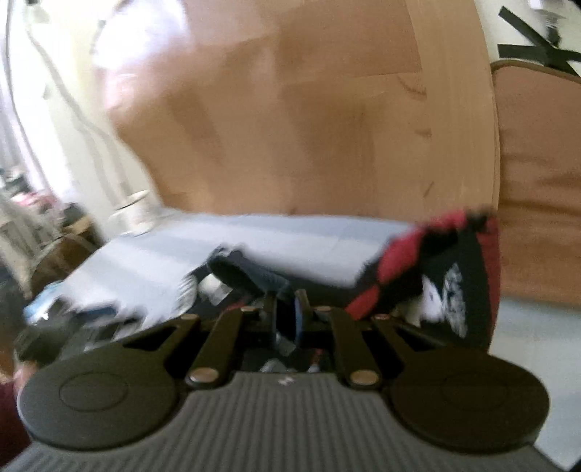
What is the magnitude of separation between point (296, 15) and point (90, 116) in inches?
28.28

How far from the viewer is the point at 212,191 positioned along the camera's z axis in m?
0.536

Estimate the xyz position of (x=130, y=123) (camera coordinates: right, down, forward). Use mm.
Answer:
(-378, -273, 524)

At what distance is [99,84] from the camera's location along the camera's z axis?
489 millimetres

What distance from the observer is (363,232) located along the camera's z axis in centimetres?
35.3

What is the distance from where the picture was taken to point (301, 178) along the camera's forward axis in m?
0.414

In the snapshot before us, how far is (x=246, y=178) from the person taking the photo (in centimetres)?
47.3

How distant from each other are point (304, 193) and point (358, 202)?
0.093m

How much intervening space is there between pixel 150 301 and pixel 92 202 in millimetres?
633

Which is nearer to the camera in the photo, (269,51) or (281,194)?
(269,51)

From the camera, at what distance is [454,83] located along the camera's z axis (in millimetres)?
213

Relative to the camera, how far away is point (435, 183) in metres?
0.294

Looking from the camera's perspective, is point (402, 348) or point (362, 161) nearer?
point (402, 348)

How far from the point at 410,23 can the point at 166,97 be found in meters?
0.435

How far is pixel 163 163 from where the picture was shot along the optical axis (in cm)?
56.5

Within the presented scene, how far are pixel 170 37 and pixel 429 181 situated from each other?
461mm

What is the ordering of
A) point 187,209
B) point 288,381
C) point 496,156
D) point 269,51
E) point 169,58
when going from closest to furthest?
point 288,381, point 496,156, point 269,51, point 169,58, point 187,209

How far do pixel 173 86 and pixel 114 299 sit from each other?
1.258ft

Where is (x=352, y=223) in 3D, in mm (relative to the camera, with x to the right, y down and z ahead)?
(89, -21, 379)

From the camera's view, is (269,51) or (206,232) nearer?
(269,51)

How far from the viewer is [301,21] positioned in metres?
0.250

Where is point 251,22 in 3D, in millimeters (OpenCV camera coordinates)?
(-51, -287, 274)

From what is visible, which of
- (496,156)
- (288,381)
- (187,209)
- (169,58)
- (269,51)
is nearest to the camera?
(288,381)
